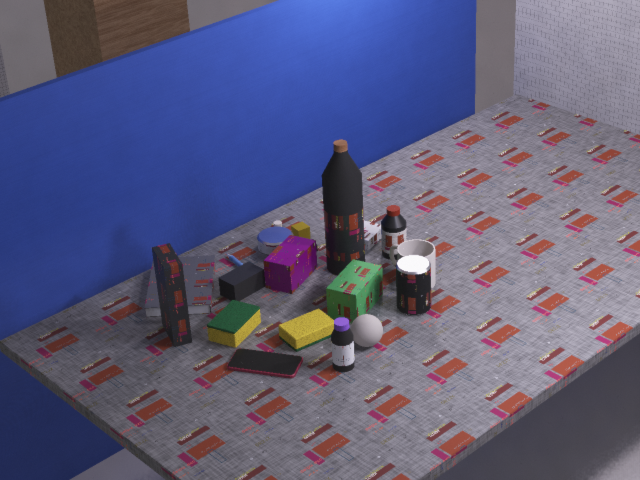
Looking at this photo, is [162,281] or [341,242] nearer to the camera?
[162,281]

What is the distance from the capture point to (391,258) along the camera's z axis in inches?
107.84

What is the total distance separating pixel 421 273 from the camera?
2550mm

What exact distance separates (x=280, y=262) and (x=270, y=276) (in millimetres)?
46

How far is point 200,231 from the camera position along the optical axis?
3.140 metres

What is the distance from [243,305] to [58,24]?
1.966 metres

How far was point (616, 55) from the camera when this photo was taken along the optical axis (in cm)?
325.9

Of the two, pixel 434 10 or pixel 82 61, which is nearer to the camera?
pixel 434 10

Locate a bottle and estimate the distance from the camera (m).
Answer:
[343,210], 2.671 m

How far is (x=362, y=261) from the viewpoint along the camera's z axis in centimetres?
266.2

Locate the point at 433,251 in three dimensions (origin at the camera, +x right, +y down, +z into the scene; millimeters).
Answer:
(246, 25, 2661)

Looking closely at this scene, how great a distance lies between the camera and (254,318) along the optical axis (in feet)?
8.465

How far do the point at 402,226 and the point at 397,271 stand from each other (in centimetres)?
22.3

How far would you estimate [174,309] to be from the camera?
2507 millimetres

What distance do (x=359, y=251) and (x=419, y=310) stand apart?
0.739 ft

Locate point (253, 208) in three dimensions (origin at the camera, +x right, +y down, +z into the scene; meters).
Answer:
(-0.176, -0.083, 3.243)

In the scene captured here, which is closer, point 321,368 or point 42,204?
point 321,368

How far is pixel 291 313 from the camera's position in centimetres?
263.7

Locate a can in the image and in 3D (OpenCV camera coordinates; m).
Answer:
(272, 238), at (-0.110, -0.003, 2.850)
